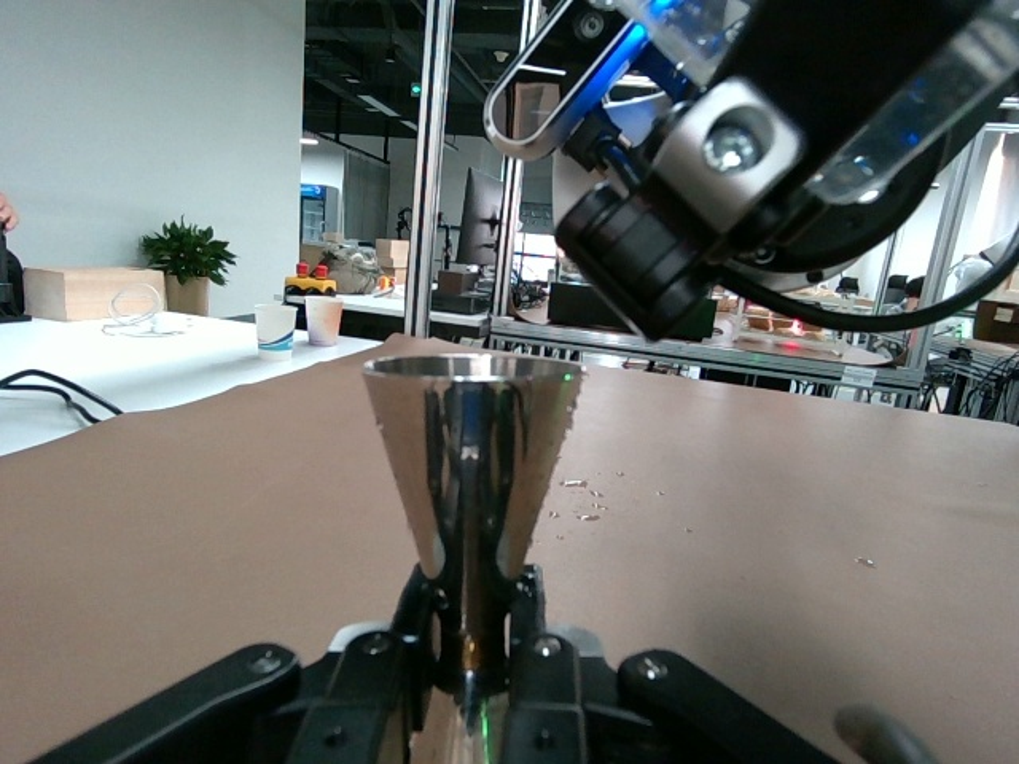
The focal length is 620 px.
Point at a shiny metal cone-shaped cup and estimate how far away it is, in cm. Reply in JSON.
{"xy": [472, 425], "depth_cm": 10.2}
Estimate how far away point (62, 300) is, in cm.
113.1
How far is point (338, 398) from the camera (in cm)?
76.7
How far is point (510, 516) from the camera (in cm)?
11.2
